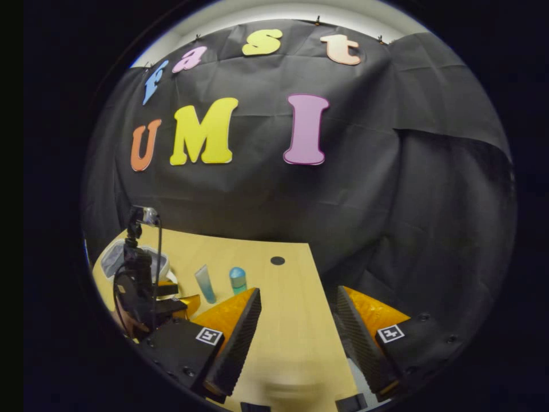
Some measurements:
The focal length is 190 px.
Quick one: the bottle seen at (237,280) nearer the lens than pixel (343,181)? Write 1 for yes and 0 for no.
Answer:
1
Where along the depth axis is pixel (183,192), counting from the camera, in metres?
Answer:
0.812 metres
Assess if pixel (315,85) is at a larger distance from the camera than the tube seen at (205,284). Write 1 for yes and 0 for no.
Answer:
1
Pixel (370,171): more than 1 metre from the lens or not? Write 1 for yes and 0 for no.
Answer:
0
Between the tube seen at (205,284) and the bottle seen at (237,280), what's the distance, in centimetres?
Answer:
10.5 centimetres
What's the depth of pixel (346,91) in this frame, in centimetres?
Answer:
65.0 centimetres
